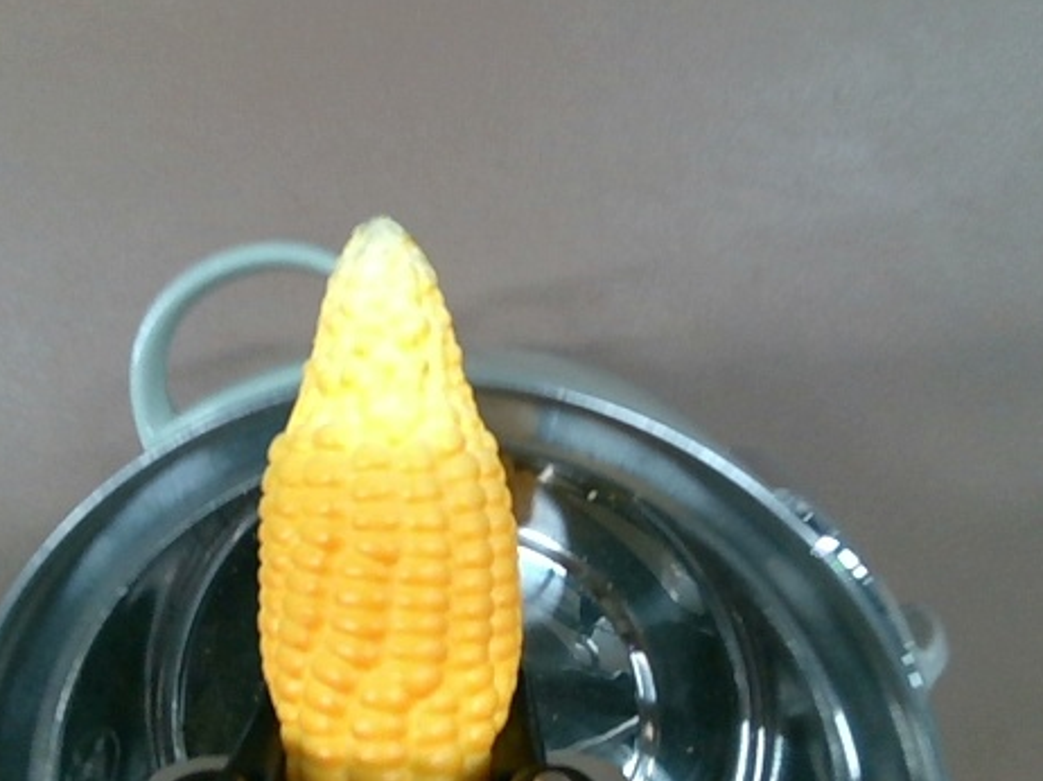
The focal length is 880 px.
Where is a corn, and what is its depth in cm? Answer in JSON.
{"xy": [391, 630], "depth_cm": 12.3}
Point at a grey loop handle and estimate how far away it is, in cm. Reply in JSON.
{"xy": [161, 420], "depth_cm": 21.3}
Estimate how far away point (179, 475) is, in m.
0.198
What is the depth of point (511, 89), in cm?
31.6
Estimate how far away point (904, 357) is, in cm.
31.4
